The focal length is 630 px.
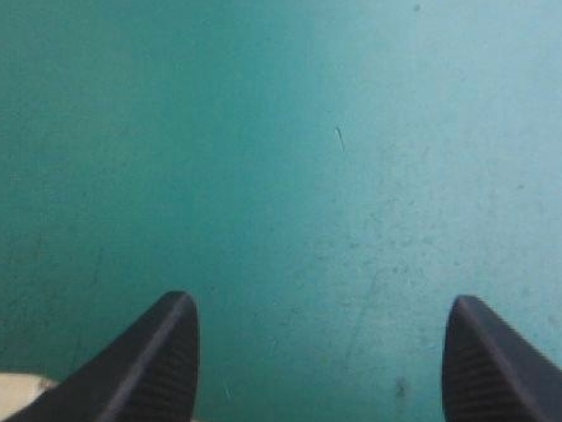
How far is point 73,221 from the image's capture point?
415 mm

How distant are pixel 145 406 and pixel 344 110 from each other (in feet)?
0.98

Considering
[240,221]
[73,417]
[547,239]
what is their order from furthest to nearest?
[240,221] > [547,239] > [73,417]

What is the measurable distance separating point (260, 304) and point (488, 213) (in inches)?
5.33

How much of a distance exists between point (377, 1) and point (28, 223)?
26.7cm

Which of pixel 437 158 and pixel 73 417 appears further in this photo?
pixel 437 158

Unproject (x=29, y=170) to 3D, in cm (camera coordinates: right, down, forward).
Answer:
(-16.9, -2.8, 43.6)

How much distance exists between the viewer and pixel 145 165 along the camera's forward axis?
0.41 metres

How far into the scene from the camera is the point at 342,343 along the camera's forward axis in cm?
34.1

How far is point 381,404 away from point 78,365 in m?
0.18

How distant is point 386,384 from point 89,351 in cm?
17.8

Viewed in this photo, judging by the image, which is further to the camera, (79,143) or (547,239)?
(79,143)

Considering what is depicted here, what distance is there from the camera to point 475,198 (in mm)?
334

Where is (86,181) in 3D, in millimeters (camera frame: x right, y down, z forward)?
(-127, -20, 420)

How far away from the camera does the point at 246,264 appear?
370 mm

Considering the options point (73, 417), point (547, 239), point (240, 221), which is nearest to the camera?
point (73, 417)

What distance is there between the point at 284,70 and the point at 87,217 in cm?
15.7

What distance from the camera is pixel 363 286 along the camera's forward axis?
344 mm

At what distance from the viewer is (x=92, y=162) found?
42.2cm

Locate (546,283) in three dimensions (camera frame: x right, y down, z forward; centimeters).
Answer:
(13.3, 3.6, 31.3)

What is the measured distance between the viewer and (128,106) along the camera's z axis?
424 millimetres

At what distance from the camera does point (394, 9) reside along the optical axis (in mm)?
378
